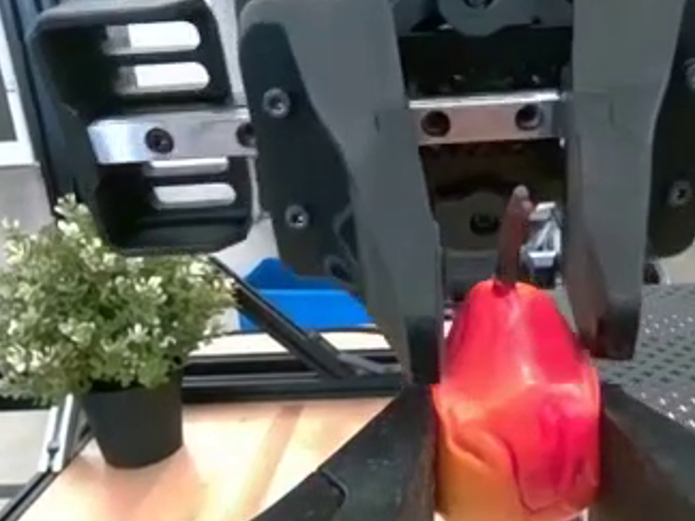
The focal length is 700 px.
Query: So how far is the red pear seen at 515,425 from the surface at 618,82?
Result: That's roughly 0.071 m.
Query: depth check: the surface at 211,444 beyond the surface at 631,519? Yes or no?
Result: Yes
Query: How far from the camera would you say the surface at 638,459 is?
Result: 0.074 m.
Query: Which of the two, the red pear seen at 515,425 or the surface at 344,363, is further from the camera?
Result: The surface at 344,363 is farther.
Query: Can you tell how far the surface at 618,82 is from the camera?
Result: It's 0.124 m away.
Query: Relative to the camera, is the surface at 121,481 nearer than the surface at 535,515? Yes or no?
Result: No
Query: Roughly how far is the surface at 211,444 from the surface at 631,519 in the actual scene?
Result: About 0.575 m.
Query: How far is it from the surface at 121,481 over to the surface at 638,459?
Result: Somewhere around 0.569 m.
